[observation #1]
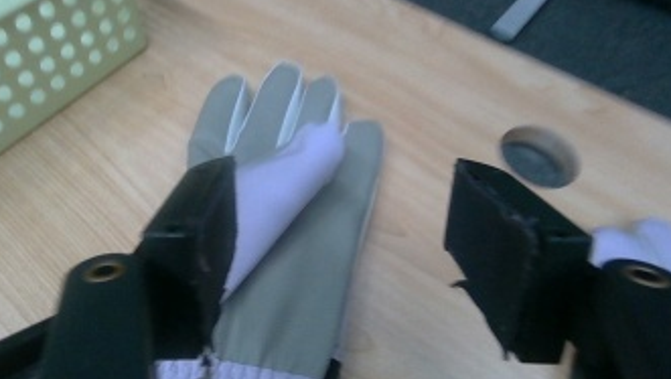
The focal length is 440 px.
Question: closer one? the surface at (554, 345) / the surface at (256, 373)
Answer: the surface at (554, 345)

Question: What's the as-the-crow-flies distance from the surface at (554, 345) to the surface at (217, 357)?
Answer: About 5.9 inches apart.

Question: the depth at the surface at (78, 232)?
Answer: It's roughly 9.3 inches from the lens.

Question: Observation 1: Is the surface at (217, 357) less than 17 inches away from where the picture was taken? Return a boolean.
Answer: True

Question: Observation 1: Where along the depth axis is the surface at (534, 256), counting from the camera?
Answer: Maybe 2.8 inches.

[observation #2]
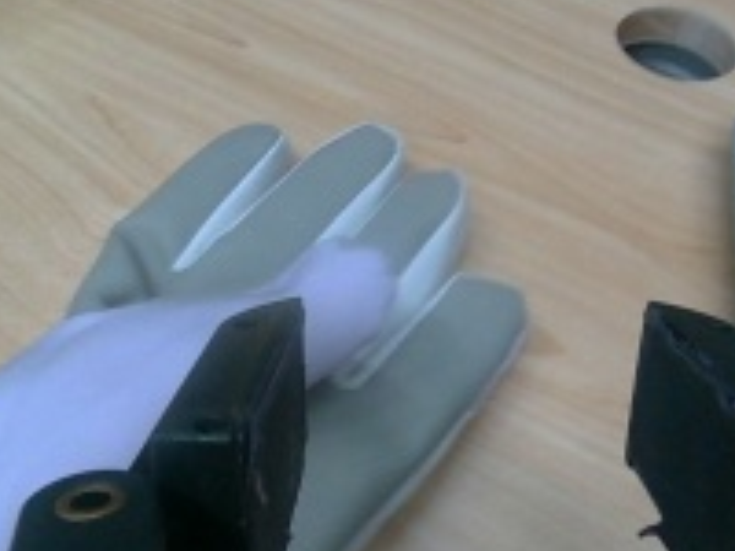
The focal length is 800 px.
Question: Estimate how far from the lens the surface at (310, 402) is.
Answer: I'd say 7.6 inches.

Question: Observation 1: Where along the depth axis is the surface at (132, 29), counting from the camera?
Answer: That's 11.5 inches.

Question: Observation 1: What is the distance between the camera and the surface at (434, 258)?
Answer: Maybe 9.9 inches.

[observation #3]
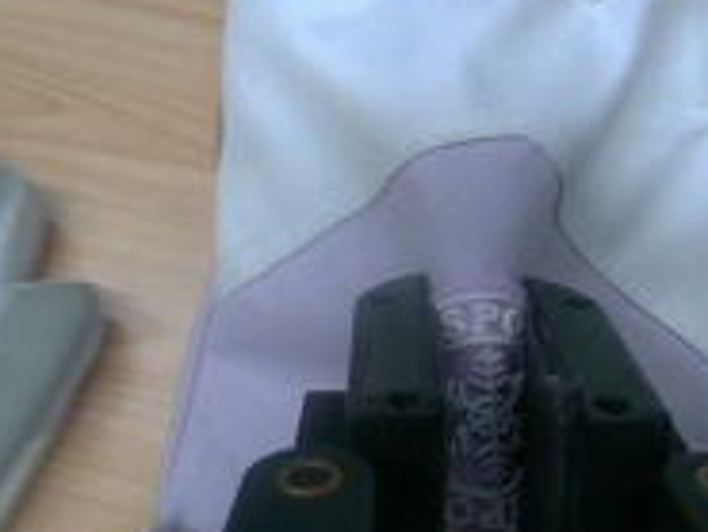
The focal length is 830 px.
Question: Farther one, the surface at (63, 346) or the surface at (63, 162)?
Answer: The surface at (63, 162) is further.

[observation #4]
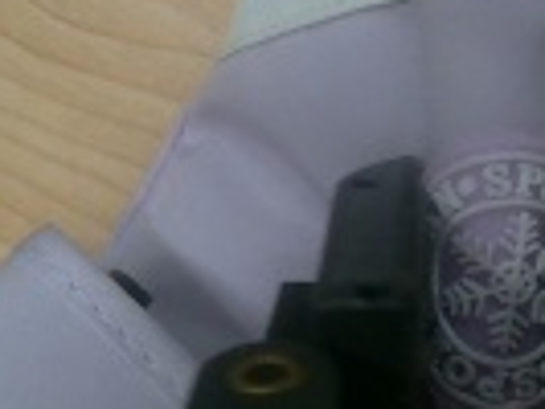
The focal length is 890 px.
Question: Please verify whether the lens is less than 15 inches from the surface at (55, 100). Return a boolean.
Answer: True

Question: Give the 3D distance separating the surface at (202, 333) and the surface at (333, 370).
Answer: It comes to 2.6 inches.

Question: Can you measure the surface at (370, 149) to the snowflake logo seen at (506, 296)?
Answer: Just about 1.8 inches.

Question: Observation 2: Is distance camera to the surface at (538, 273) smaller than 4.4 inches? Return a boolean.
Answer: False

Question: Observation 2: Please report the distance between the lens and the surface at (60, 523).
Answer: 2.5 inches or so.

